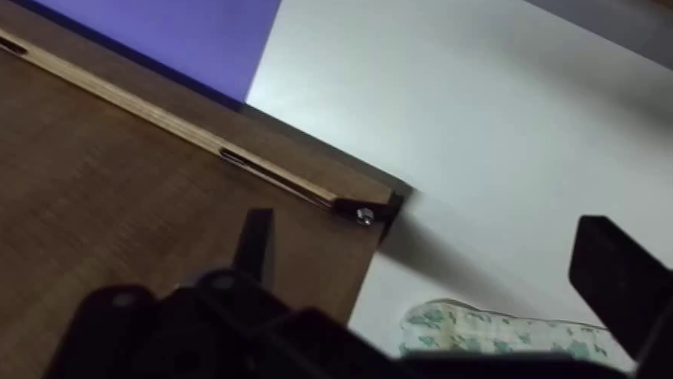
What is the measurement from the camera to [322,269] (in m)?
0.340

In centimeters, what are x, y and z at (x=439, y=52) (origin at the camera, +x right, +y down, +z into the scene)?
(7.2, -9.6, 38.9)

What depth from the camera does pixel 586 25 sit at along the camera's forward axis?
37.3 centimetres

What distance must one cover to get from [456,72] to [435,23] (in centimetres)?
3.7

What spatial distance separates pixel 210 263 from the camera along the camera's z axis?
1.024 feet

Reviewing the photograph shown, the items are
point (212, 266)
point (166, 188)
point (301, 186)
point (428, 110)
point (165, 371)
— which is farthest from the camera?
point (428, 110)

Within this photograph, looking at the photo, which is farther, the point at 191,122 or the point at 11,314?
the point at 191,122

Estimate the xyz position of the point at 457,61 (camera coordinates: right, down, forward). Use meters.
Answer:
(0.085, -0.089, 0.389)

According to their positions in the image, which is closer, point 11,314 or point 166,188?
point 11,314

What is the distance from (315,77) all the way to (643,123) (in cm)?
22.8

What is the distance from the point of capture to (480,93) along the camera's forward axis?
39.1 cm

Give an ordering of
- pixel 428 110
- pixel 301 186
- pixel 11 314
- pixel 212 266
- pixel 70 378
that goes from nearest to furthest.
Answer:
1. pixel 70 378
2. pixel 11 314
3. pixel 212 266
4. pixel 301 186
5. pixel 428 110

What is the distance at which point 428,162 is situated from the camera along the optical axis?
40.7 cm

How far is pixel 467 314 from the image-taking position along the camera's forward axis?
0.418 metres

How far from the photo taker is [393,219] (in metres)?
0.401

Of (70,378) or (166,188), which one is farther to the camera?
(166,188)

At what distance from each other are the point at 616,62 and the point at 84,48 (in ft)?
1.207

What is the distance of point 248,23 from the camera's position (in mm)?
401

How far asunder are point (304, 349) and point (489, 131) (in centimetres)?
33.5

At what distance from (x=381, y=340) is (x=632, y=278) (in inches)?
12.86

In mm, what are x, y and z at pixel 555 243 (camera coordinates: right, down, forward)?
(159, 39, 410)

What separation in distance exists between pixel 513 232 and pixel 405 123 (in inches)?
4.42

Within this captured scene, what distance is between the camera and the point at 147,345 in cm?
10.4
